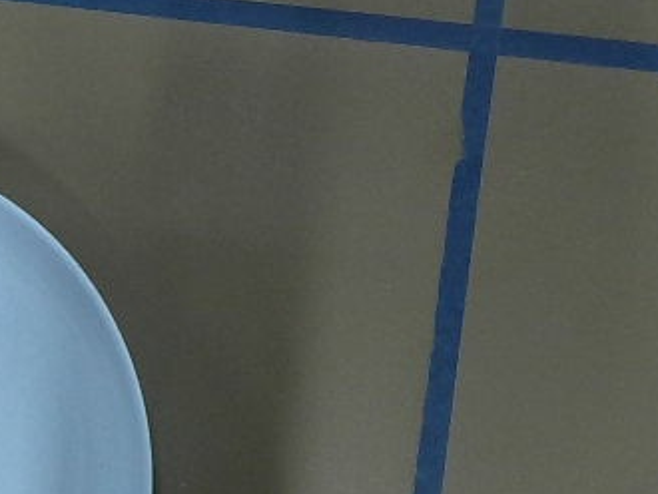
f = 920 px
(1) How far does the camera sit from point x=16, y=267? Answer in a sentence.
Solution: That's 330 millimetres.
(2) From the camera, how far is point x=246, y=299? Tell me briefly.
Solution: 343 millimetres, roughly.
(3) Report the depth value at point x=84, y=200. Tell me briefly.
Solution: Roughly 342 millimetres.
(4) Camera distance of point x=266, y=369? Answer in a sentence.
Solution: I'd estimate 344 millimetres.
